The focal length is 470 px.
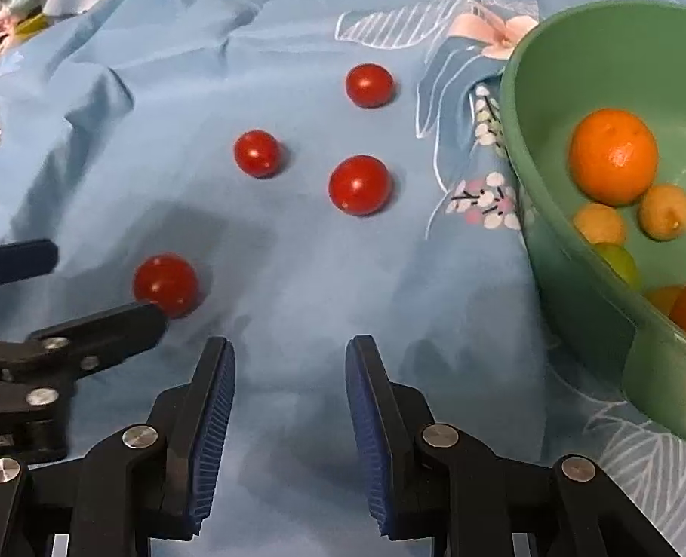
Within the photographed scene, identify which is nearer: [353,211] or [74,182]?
[353,211]

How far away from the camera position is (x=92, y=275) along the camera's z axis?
23.5 centimetres

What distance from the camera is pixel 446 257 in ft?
0.602

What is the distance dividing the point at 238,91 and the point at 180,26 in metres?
0.103

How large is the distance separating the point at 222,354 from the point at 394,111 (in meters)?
0.207

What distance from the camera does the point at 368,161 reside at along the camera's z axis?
0.216m

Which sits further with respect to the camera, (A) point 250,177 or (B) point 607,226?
(A) point 250,177

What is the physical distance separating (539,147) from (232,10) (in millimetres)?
282

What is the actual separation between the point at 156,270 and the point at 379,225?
4.19 inches

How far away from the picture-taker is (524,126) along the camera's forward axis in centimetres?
16.5

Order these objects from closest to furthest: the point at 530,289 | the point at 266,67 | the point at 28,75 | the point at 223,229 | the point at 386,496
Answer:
the point at 386,496 → the point at 530,289 → the point at 223,229 → the point at 266,67 → the point at 28,75

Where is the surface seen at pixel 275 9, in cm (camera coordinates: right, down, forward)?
(-5.5, -23.4, 35.4)

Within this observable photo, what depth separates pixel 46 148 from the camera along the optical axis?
0.287m

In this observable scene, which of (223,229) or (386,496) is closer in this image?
(386,496)

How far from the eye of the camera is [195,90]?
31.3 centimetres

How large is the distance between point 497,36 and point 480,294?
0.627ft

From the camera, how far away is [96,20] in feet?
1.410

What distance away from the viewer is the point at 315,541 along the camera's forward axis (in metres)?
0.143

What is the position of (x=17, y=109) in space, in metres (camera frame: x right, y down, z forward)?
(-0.300, -0.152, 0.333)

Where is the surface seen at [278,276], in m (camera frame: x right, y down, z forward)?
(-0.030, -0.001, 0.215)

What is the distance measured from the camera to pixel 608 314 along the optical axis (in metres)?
0.109

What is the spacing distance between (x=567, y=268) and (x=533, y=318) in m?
0.028

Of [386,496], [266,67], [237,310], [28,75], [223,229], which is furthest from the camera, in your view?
[28,75]
